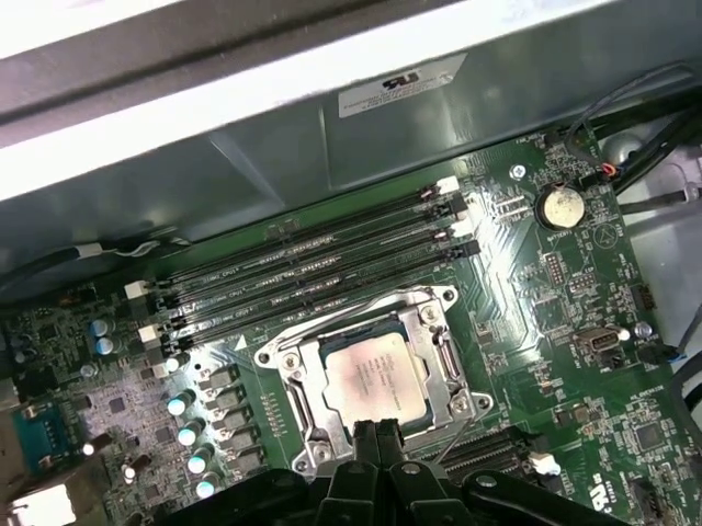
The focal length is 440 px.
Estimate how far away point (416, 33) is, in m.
0.063
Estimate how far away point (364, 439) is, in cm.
13.6
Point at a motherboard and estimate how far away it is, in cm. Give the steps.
Location: (468, 289)
Endpoints: (104, 469), (654, 318)
Size in the image = √((654 − 104)² + (469 − 318)²) = 570 px
Real size ≈ 28.3 cm
Depth = focal length × real size ÷ size in the image = 440 × 28.3 ÷ 570 = 21.8 cm
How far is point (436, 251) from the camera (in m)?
0.211
